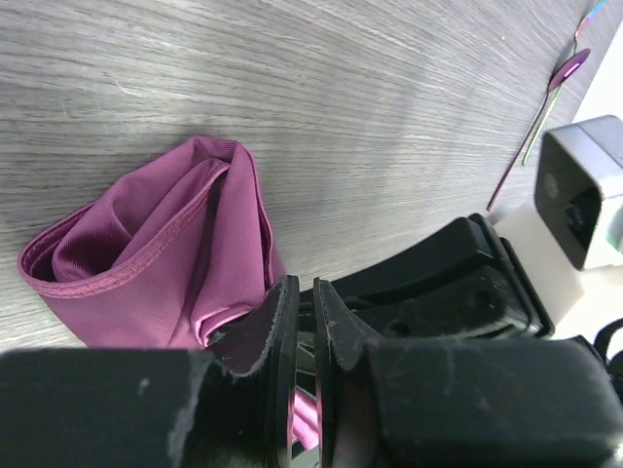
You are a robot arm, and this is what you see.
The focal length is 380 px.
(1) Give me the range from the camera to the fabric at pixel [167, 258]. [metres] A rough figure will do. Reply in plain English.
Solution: The z-distance from the camera to the fabric at pixel [167, 258] is 0.14 meters.
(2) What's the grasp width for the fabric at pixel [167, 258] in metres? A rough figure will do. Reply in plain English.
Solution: Side to side, the width of the fabric at pixel [167, 258] is about 0.08 meters.
